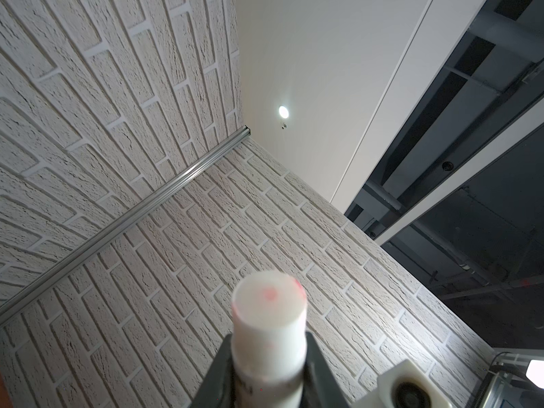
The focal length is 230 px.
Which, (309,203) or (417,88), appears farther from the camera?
(417,88)

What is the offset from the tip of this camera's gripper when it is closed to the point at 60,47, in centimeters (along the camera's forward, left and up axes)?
(30.3, 36.5, 30.7)

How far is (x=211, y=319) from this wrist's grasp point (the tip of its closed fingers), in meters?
0.584

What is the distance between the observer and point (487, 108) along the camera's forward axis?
1483 millimetres

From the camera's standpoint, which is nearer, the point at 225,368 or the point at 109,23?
the point at 225,368

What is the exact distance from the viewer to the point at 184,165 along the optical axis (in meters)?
0.770

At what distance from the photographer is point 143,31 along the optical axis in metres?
0.464

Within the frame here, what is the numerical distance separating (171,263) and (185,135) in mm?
362

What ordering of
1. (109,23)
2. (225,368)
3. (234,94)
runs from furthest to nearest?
1. (234,94)
2. (109,23)
3. (225,368)

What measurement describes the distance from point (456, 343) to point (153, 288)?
827 mm

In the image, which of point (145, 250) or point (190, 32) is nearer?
point (190, 32)

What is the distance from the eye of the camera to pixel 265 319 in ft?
0.217

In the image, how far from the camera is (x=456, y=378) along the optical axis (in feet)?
1.852

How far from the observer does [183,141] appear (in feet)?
2.329

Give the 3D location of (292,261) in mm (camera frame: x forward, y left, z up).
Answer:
(673, -59, -160)

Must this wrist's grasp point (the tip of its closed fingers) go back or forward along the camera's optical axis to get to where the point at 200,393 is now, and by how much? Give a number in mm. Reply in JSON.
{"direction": "back", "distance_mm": 31}

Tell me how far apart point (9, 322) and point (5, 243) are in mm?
245

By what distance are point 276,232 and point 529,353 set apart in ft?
2.091

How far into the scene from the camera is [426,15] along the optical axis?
1.079 m

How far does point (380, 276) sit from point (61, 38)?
85.5cm

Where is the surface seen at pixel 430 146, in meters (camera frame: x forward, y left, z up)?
(1.823, -1.238, 0.420)

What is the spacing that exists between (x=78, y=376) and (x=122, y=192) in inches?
17.51

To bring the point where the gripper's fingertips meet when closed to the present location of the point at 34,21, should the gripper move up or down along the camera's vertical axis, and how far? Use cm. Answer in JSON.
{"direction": "up", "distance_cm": 32.4}

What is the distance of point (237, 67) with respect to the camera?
2.262 feet

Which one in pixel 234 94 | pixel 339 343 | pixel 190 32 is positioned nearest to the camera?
pixel 190 32

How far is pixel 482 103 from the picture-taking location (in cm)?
144.9

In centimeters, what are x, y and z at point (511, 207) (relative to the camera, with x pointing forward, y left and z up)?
(194.2, -200.5, -3.1)
